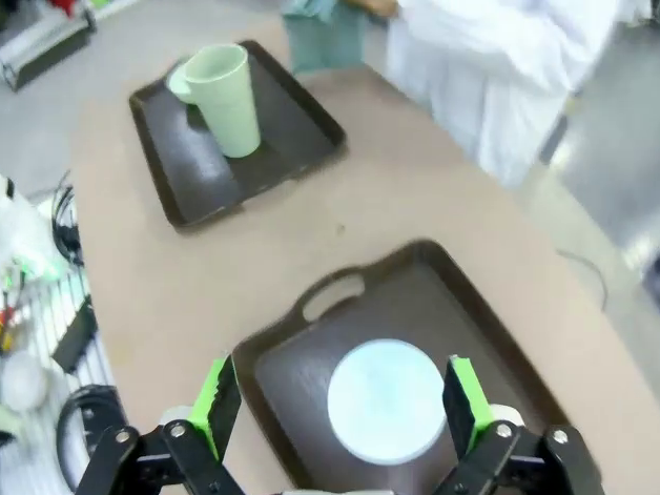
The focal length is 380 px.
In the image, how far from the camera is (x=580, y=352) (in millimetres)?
400

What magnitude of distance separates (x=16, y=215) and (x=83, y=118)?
25.9 centimetres

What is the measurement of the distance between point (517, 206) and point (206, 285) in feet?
1.46

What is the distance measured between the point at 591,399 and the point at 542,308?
139 mm

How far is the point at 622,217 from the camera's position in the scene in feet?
5.03

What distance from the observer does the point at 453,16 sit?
1.338 feet

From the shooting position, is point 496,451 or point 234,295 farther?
point 234,295

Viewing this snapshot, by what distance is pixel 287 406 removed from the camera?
1.293 feet

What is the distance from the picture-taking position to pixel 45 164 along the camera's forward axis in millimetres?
1876

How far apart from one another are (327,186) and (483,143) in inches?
11.42

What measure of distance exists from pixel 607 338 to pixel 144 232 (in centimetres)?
67.1

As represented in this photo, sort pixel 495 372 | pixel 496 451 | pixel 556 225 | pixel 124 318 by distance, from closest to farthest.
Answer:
pixel 496 451
pixel 495 372
pixel 124 318
pixel 556 225

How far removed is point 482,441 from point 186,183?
0.55 m

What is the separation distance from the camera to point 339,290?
0.46 m

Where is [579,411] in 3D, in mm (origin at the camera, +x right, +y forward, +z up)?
(306, 365, -199)

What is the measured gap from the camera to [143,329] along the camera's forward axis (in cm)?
44.6

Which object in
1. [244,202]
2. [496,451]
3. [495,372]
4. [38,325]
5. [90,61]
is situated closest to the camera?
[496,451]

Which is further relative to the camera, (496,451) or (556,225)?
(556,225)

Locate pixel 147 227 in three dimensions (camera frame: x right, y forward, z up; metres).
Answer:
(-0.270, 0.522, 0.031)

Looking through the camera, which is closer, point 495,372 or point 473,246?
point 495,372

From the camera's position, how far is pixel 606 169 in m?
1.67

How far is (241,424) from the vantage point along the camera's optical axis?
388 mm

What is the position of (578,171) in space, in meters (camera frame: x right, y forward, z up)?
(1.290, 1.665, 0.403)
